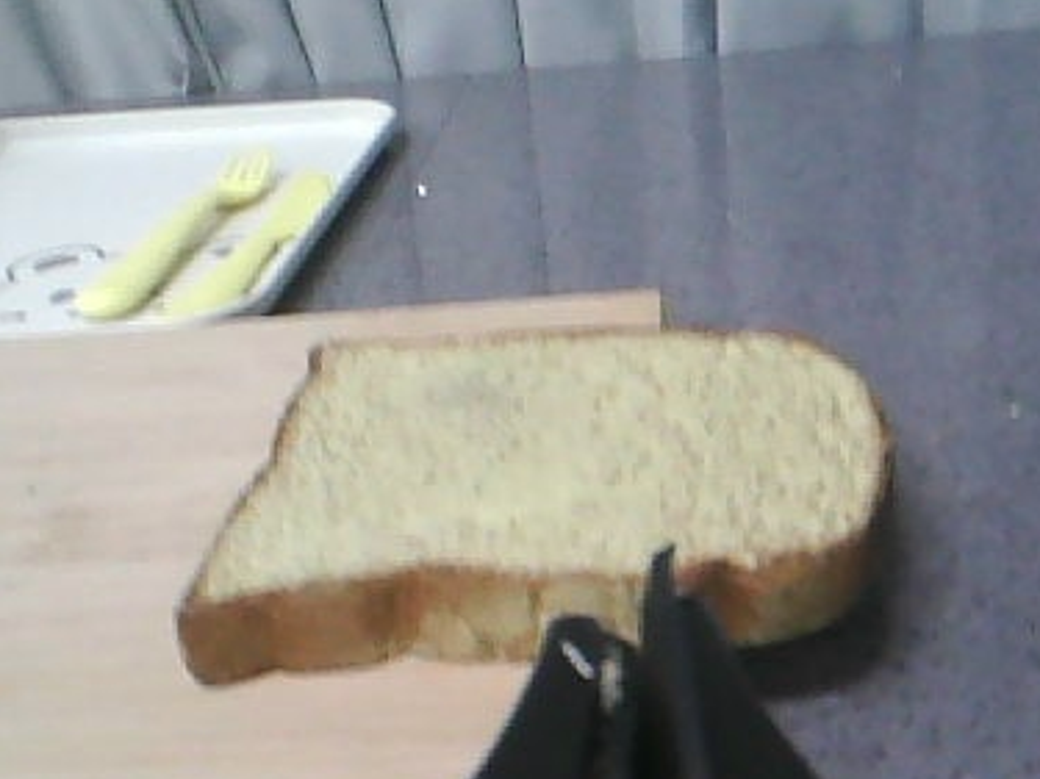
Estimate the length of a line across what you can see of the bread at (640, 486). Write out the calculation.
Physical span ≈ 14.0 cm
Endpoints: (226, 518), (889, 468)
Span in the image = √((889 - 226)² + (518 - 468)²) = 665 px
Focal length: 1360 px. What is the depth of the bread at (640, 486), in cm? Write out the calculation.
Distance from the camera = focal length · physical span / span in the image = 1360 · 14.0 / 665 = 28.6 cm
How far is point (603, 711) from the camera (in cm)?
9.4
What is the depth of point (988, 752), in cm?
25.4
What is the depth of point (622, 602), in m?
0.258
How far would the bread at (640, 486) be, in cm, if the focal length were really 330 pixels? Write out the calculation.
Distance from the camera = focal length · physical span / span in the image = 330 · 14.0 / 665 = 6.9 cm
